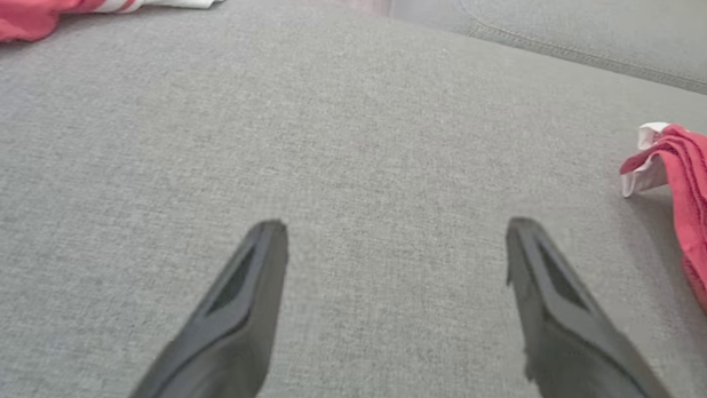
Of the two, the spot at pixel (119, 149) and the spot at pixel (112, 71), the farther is the spot at pixel (112, 71).
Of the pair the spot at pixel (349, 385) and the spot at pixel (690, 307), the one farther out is the spot at pixel (690, 307).
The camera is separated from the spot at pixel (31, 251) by 8 inches.
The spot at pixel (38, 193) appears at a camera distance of 9 inches.
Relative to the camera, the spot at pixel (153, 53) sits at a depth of 12 inches.
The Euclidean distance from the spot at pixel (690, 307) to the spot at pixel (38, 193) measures 11 inches.
